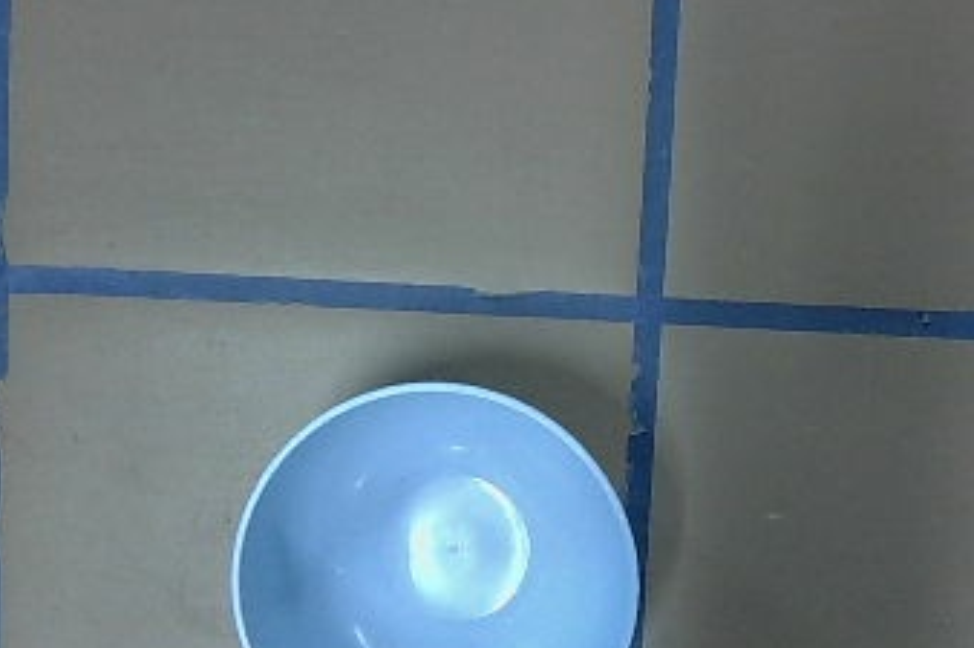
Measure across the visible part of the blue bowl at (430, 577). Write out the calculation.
True size ≈ 14.0 cm
Edges: (234, 583), (638, 583)
Size in pixels = 638 − 234 = 404 px
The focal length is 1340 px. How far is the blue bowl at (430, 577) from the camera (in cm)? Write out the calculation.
Distance = focal length × true size / size in pixels = 1340 × 14.0 / 404 = 46.4 cm
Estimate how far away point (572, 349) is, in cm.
49.9
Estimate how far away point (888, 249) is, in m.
0.492
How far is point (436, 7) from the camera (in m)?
0.488
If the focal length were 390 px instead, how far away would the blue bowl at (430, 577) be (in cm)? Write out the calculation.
Distance = focal length × true size / size in pixels = 390 × 14.0 / 404 = 13.5 cm
